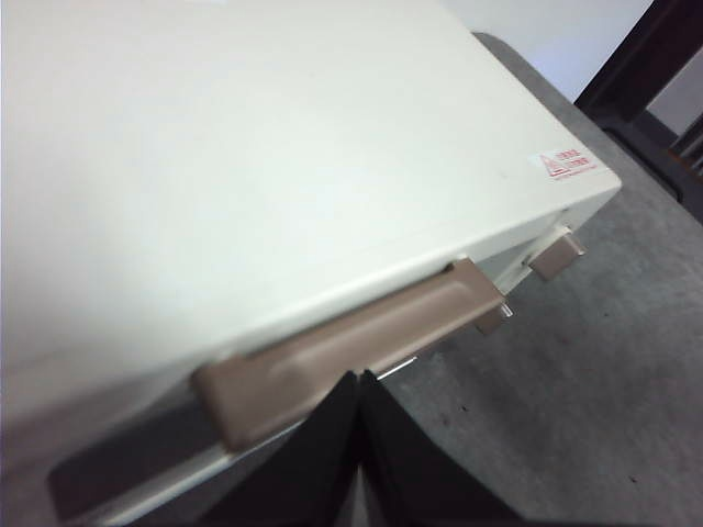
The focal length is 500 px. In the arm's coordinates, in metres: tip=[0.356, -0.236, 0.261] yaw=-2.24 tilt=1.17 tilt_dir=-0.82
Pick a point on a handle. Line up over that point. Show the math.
Handle: pixel (353, 346)
Spot straight below the gripper: (332, 433)
Error right in the picture ≈ 0.009 m
Error up in the picture ≈ 0.039 m
Picture right, in the arm's axes = (cos(yaw), sin(yaw)) = (cos(-2.24), sin(-2.24)) = (-0.620, -0.784)
Picture up, in the arm's axes = (-sin(yaw), cos(yaw)) = (0.784, -0.620)
Move = error right × picture right + error up × picture up = 0.009 × (-0.620, -0.784) + 0.039 × (0.784, -0.620) = (0.025, -0.031) m
Target = tip + move = (0.356, -0.236) + (0.025, -0.031) = (0.381, -0.267) m
Length of the move = √(0.025² + (-0.031)²) = 0.040 m
Lined up to begin with (within 0.02 m)? 0.040 ≥ 0.02, so no
